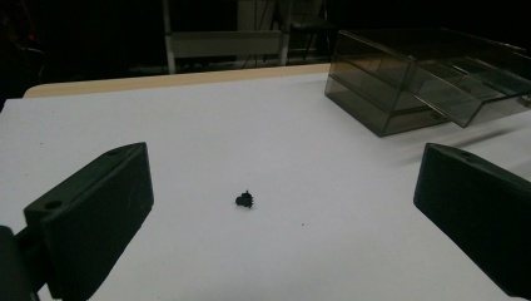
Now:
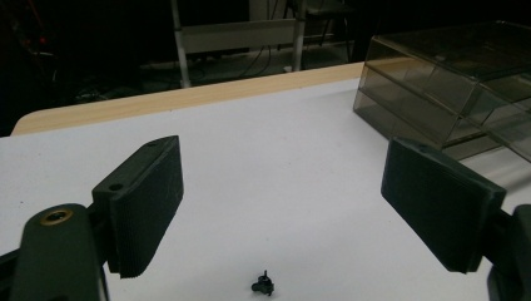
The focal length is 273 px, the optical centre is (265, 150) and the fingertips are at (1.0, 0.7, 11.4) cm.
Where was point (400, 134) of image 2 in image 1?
[362, 111]
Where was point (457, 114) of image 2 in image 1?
[399, 87]
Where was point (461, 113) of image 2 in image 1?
[402, 86]
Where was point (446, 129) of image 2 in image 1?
[392, 100]
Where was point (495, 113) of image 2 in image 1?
[426, 85]
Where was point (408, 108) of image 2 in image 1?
[366, 87]
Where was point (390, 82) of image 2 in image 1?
[352, 66]
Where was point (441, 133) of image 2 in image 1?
[389, 104]
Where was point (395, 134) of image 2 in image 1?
[358, 112]
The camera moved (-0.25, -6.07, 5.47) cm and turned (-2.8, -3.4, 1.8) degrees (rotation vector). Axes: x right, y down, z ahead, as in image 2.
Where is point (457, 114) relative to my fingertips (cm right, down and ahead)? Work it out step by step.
In image 1: (399, 87)
Lens distortion: small
Corrected for the turn = (399, 87) rotated by (2.8, 3.4, -1.8) degrees = (419, 66)
Parallax in y = 66 - 114 = -48 px
Pixels from centre = 66 - 150 = -84 px
Depth = (focal length * move down - pixels from centre * move ahead) / parallax = (273 * (-6.07) - (-84) * 5.47) / (-48) = (-1657.11 - (-459.48)) / (-48) = -1197.63 / (-48) = 25.0 cm
Right of the camera ≈ 17.8 cm
Down from the camera ≈ -3.3 cm
From the fingertips = (right, down, depth) - fingertips = (17.8, -3.3, 25.0) - (1.0, 0.7, 11.4) = (16.8, -4.0, 13.6) cm
Between the fingers? no
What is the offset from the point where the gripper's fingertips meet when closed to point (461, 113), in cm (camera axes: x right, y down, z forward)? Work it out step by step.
In image 1: (402, 86)
Lens distortion: small
Corrected for the turn = (402, 86) rotated by (2.8, 3.4, -1.8) degrees = (423, 65)
Parallax in y = 65 - 113 = -48 px
Pixels from centre = 65 - 150 = -85 px
Depth = (focal length * move down - pixels from centre * move ahead) / parallax = (273 * (-6.07) - (-85) * 5.47) / (-48) = (-1657.11 - (-464.95)) / (-48) = -1192.16 / (-48) = 24.8 cm
Right of the camera ≈ 18.0 cm
Down from the camera ≈ -3.4 cm
From the fingertips = (right, down, depth) - fingertips = (18.0, -3.4, 24.8) - (1.0, 0.7, 11.4) = (17.0, -4.1, 13.4) cm
Between the fingers? no
